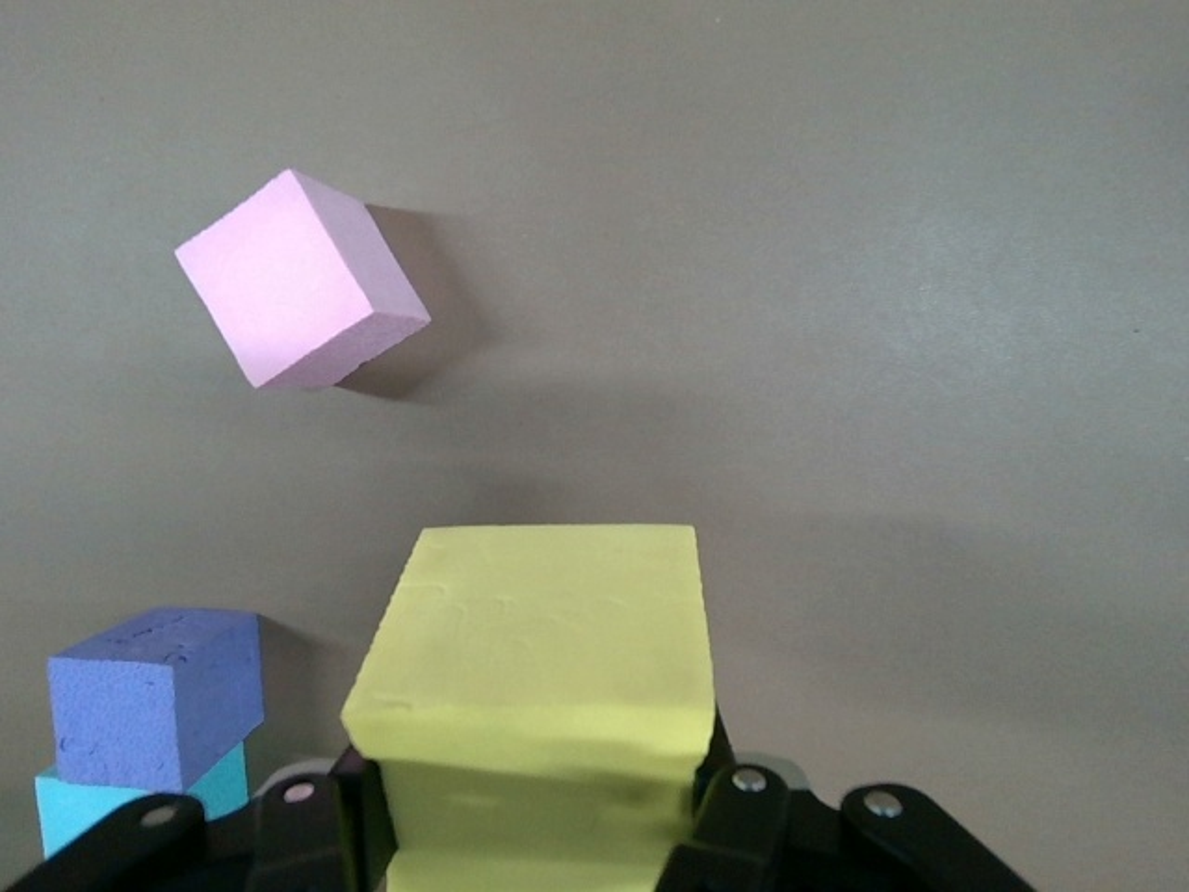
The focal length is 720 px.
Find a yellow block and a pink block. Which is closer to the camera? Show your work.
Yellow block: pixel (530, 701), depth: about 11.8 cm
Pink block: pixel (300, 279), depth: about 27.0 cm
Compare the depths: 11.8 < 27.0
Closer: yellow block
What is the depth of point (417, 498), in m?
0.338
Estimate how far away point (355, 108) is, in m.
0.319
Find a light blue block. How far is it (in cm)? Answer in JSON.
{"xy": [71, 809], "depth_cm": 31.2}
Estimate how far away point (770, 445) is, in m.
0.311
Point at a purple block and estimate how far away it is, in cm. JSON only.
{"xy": [158, 695], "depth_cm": 30.1}
